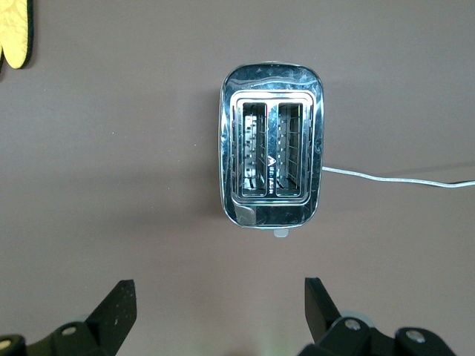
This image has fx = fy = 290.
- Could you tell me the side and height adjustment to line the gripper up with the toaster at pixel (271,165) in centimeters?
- 6.1 cm right and 5.0 cm up.
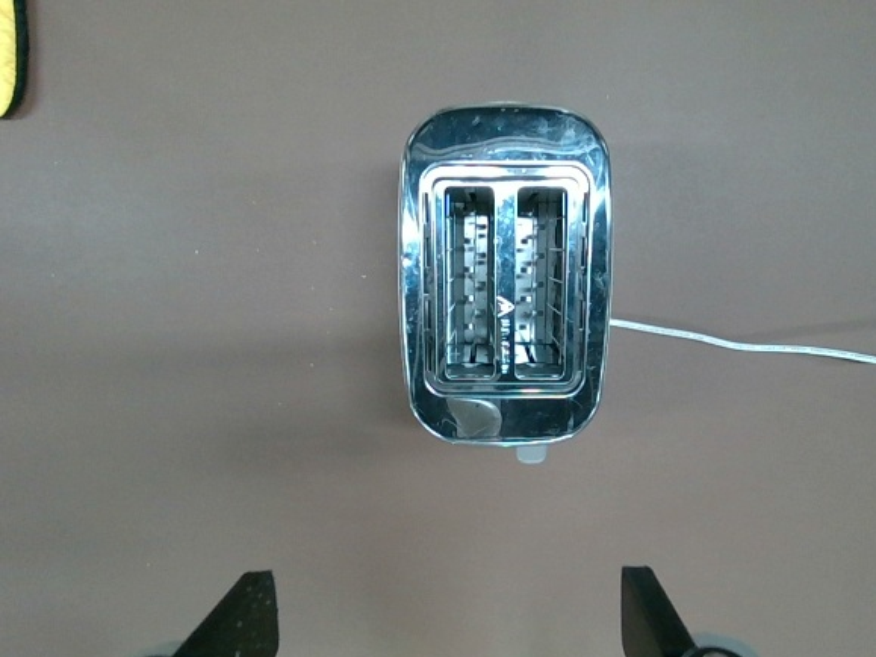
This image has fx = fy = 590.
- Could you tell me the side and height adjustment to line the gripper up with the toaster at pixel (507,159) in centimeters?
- 2.7 cm right and 17.4 cm up.
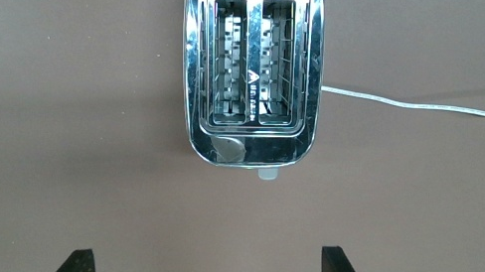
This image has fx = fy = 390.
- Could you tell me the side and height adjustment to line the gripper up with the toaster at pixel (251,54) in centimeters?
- 3.3 cm right and 9.6 cm up.
